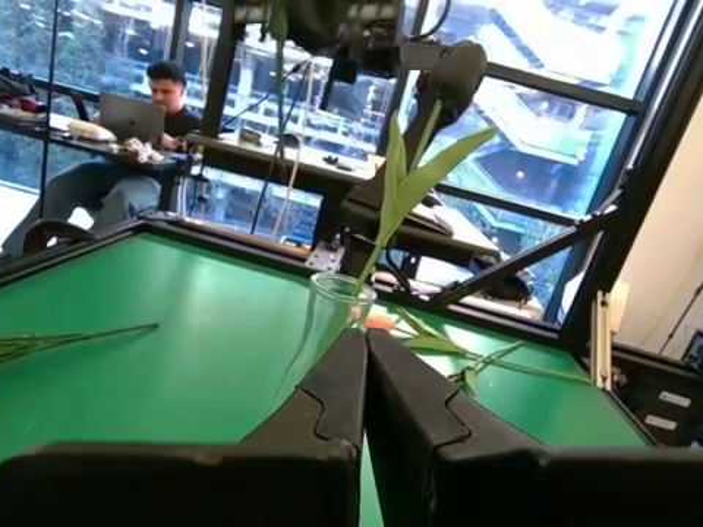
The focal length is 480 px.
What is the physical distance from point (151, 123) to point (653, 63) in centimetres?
332.8

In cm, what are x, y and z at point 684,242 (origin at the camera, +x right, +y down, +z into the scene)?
(237.7, -15.1, 353.1)

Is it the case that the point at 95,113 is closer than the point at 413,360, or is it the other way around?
the point at 413,360

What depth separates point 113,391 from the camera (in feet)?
1.236

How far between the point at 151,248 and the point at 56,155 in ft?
7.402

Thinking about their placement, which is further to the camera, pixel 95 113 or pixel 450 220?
pixel 95 113

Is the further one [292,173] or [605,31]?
[605,31]

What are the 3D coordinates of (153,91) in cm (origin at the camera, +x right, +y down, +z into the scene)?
(-114.4, -99.0, 265.6)

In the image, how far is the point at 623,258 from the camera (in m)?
0.763

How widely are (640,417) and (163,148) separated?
2357 millimetres

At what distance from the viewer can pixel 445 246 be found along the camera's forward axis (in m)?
1.141

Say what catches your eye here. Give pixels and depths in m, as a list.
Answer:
- desk [103, 145]: 2.084 m

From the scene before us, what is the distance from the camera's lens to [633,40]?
336.6 centimetres

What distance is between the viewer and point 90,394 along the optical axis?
36.4cm

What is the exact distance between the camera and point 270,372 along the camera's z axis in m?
0.476

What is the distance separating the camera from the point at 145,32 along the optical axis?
129.02 inches

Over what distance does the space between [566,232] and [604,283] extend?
0.102 m

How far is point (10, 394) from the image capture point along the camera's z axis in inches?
13.31
